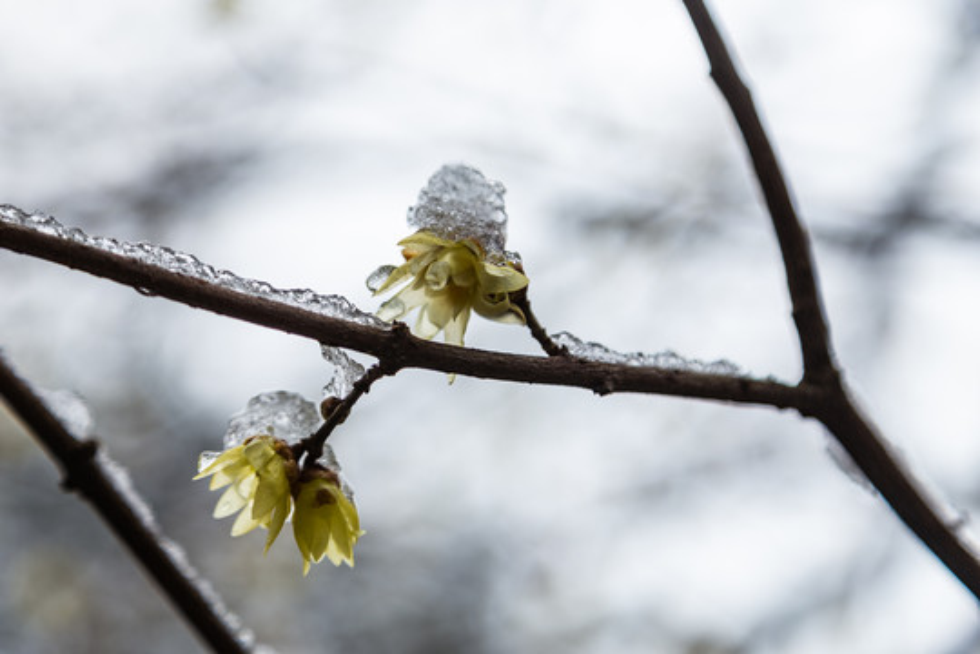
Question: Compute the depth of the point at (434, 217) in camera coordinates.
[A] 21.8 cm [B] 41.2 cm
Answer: A

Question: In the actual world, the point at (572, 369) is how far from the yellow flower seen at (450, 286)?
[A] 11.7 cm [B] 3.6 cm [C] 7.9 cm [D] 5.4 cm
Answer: B

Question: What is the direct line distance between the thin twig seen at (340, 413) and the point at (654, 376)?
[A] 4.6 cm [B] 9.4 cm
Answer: A

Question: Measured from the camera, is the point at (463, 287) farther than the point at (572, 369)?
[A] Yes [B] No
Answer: A

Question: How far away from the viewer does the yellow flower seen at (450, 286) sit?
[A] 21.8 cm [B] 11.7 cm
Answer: A

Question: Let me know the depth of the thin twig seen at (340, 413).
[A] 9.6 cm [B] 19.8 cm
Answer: B

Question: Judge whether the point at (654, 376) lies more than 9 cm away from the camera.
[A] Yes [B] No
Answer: A

